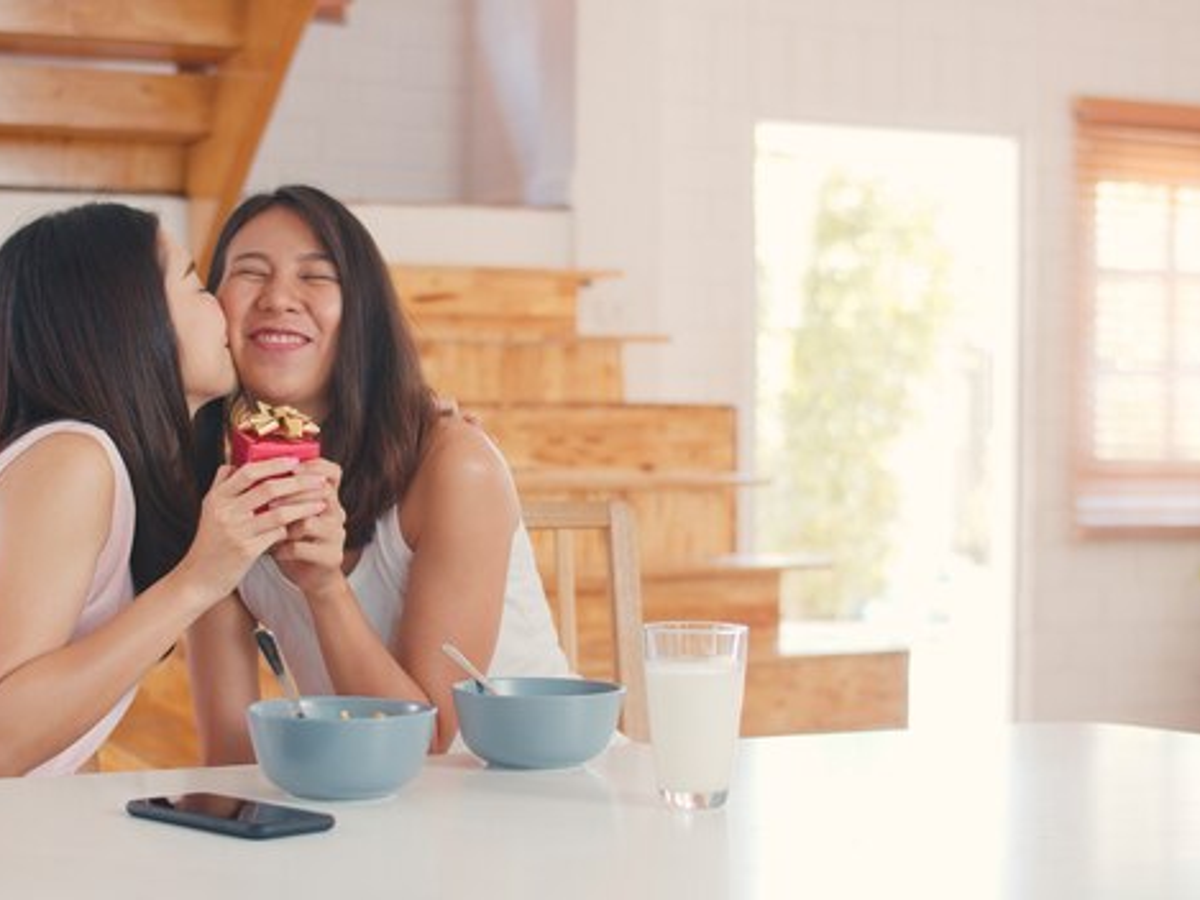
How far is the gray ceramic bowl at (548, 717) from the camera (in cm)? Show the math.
Edge pixels: (458, 723), (617, 723)
Physical size: about 12.1 cm
Size in the image = 617 - 458 = 159 px
Focal length: about 1960 px
Depth = focal length * physical size / size in the image = 1960 * 12.1 / 159 = 149.2 cm
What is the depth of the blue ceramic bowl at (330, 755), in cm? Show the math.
Edge pixels: (250, 736), (432, 736)
Physical size: about 12.6 cm
Size in the image = 432 - 250 = 182 px
Depth = focal length * physical size / size in the image = 1960 * 12.6 / 182 = 135.7 cm
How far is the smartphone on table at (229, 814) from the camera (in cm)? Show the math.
Edge pixels: (131, 800), (325, 832)
Physical size: about 12.7 cm
Size in the image = sqrt((325 - 131)^2 + (832 - 800)^2) = 197 px
Depth = focal length * physical size / size in the image = 1960 * 12.7 / 197 = 126.4 cm
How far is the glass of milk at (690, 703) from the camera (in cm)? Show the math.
Edge pixels: (695, 621), (695, 808)
Physical size: about 13.2 cm
Size in the image = 808 - 621 = 187 px
Depth = focal length * physical size / size in the image = 1960 * 13.2 / 187 = 138.4 cm
